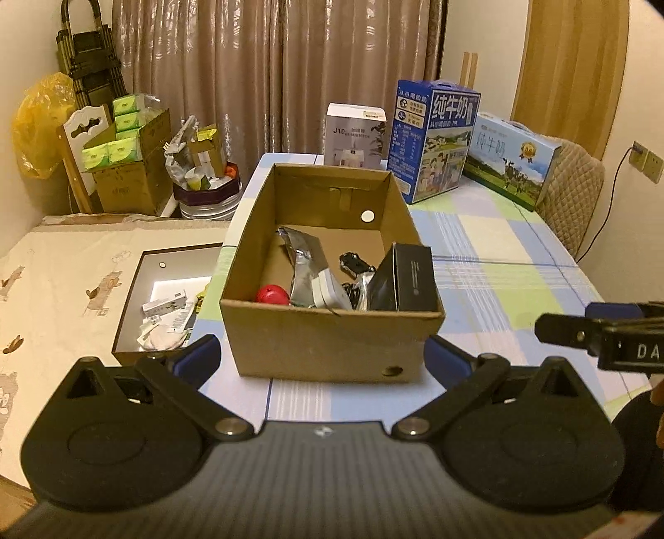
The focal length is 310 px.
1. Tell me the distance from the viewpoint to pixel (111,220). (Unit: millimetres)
1054
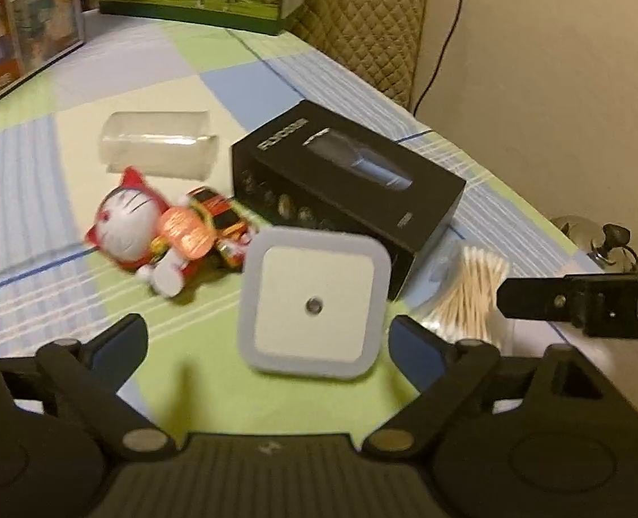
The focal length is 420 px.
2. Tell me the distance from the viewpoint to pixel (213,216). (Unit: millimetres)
235
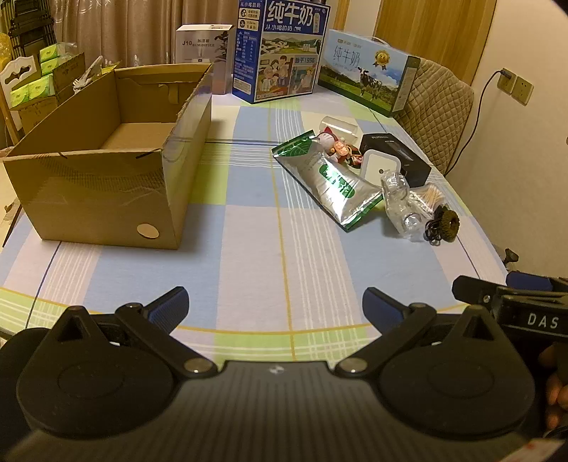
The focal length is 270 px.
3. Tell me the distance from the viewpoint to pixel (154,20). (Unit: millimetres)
1148
